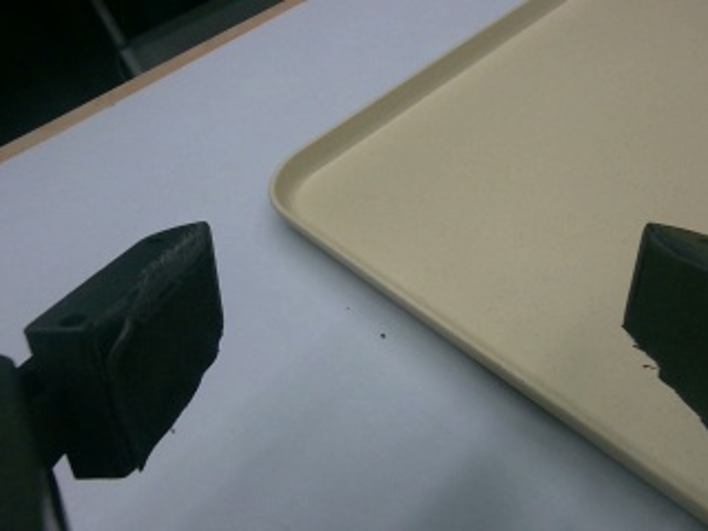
If I'm looking through this camera, how far away is the surface at column 282, row 319?
[A] 0.09 m [B] 0.19 m

B

in the picture how much farther away the surface at column 206, row 78 is than the surface at column 673, row 337
[A] 0.18 m [B] 0.52 m [C] 0.31 m [D] 0.11 m

C

How do the surface at column 377, row 244 and the surface at column 195, row 32 compare, which is closer to the camera?
[A] the surface at column 195, row 32 [B] the surface at column 377, row 244

B

Tell me the distance from the camera to the surface at column 248, row 147.
[A] 0.14 m [B] 0.29 m

B

how far away is the surface at column 282, row 319 from the surface at column 377, row 244
[A] 0.07 m [B] 0.05 m [C] 0.11 m [D] 0.16 m

B

